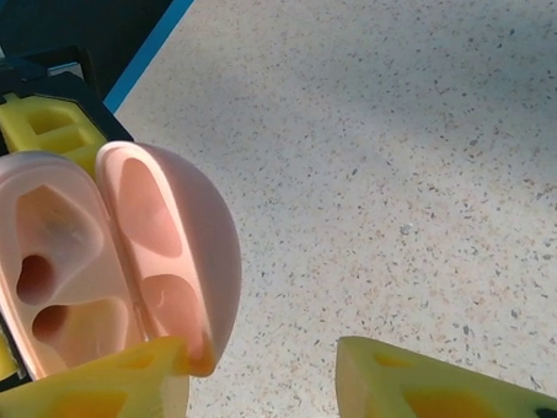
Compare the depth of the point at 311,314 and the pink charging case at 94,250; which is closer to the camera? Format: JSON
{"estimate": "pink charging case at 94,250"}
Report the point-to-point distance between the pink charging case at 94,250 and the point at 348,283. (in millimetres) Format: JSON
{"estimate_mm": 260}
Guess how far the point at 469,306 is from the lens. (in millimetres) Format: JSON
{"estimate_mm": 280}
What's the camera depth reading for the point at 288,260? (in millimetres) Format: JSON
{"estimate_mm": 368}
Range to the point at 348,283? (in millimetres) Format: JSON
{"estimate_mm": 331}
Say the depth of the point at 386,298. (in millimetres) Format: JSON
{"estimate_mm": 310}
